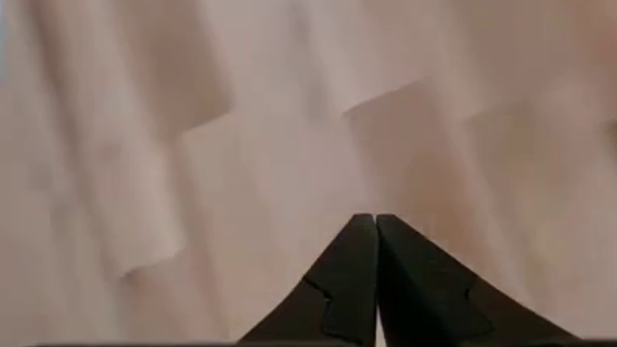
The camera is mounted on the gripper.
Depth reading at the spot at pixel (477, 142)? No need to be exact.
Roughly 8 inches.
In this picture, how far from the camera is the spot at pixel (128, 313)? No need to be exact.
It's 9 inches away.
I want to know how far the spot at pixel (599, 322) is from the spot at pixel (128, 313). No need to be exact.
Estimated: 8 inches.
From the camera's point of view, is the spot at pixel (445, 279) more than 2 inches away? Answer yes or no.
yes
Which is closer to the camera if you compare the spot at pixel (244, 114) and the spot at pixel (599, 322)?
Should be the spot at pixel (599, 322).
Depth estimate for the spot at pixel (80, 133), please. No need to be exact.
Depth: 10 inches.
